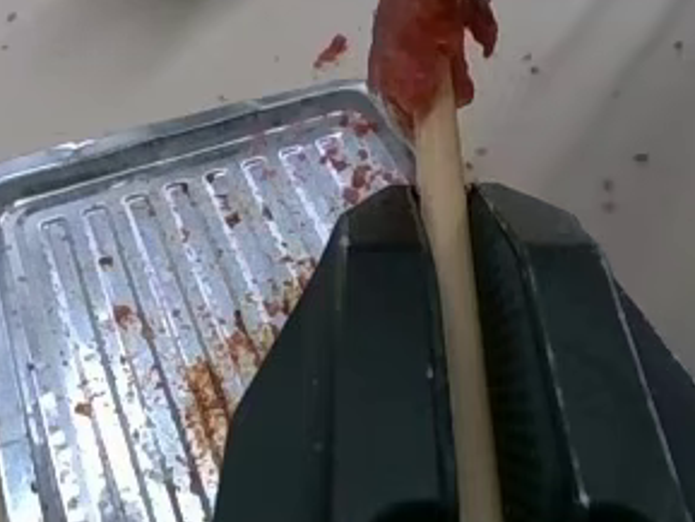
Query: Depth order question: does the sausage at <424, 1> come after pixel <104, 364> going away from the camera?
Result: No
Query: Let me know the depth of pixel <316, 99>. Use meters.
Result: 0.303 m
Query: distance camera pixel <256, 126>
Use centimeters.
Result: 29.8 cm
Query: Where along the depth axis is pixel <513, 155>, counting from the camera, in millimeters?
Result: 294 mm
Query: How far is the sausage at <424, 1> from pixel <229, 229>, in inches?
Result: 6.6 in
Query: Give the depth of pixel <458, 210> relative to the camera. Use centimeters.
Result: 9.2 cm
